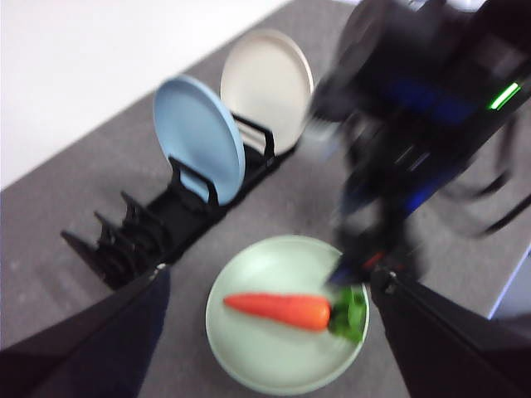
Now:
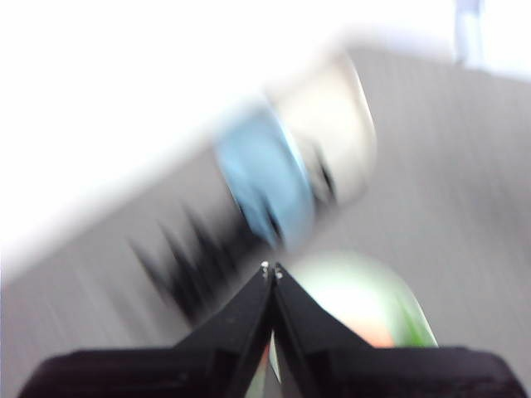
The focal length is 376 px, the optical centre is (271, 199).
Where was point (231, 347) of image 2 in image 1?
on the gripper
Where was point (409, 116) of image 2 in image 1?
hidden
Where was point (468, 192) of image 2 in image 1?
hidden
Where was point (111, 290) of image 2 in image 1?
[39, 256]
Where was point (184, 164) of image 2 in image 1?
[118, 116]
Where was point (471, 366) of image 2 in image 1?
on the gripper
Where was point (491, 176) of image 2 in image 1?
hidden
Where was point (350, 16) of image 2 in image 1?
out of view
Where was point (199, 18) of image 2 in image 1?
out of view
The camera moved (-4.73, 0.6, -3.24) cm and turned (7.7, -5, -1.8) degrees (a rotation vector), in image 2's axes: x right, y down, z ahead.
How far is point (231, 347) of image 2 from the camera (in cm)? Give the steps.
In image 1: it moves with the camera, so can't triangulate
Depth ≈ 7.6 cm
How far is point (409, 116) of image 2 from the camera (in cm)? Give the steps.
In image 1: hidden, so can't triangulate
Depth ≈ 84.4 cm
